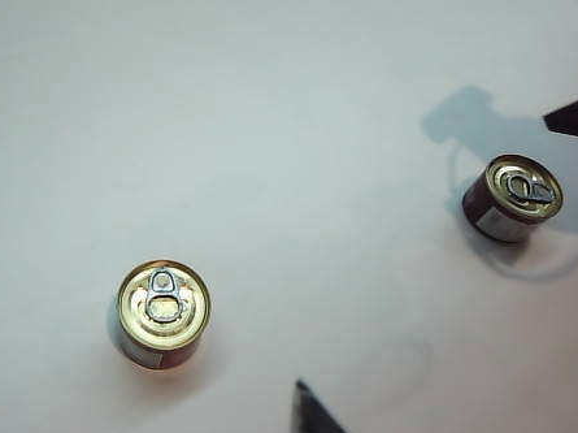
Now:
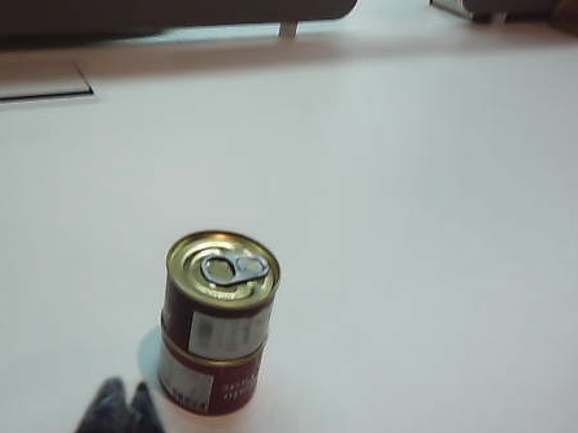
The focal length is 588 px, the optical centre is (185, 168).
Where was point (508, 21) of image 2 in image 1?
out of view
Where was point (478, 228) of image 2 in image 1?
[410, 138]
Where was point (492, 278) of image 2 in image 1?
[413, 200]
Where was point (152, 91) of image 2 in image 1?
out of view
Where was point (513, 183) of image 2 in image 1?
[452, 74]
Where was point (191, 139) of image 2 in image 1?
[133, 38]
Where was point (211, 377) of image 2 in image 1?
[158, 362]
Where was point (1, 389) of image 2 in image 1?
out of view
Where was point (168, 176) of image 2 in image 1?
[111, 95]
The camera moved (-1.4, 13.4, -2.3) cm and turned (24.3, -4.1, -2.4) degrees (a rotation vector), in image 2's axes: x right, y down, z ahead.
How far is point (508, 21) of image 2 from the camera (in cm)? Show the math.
Same point in image 1: out of view, so can't triangulate
Estimated depth ≈ 100.2 cm
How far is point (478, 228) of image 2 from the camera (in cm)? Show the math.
Same point in image 1: (410, 138)
Lens distortion: small
Corrected for the turn = (410, 138) rotated by (-24.3, 4.1, 2.4) degrees = (476, 414)
Parallax in y = 414 − 228 = 186 px
Pixels from centre = 414 − 168 = 246 px
Depth = (focal length × move down − pixels from centre × move ahead) / parallax = (588 × 13.4 − 246 × (-2.3)) / 186 = (7879.2 − (-565.8)) / 186 = 8445 / 186 = 45.4 cm
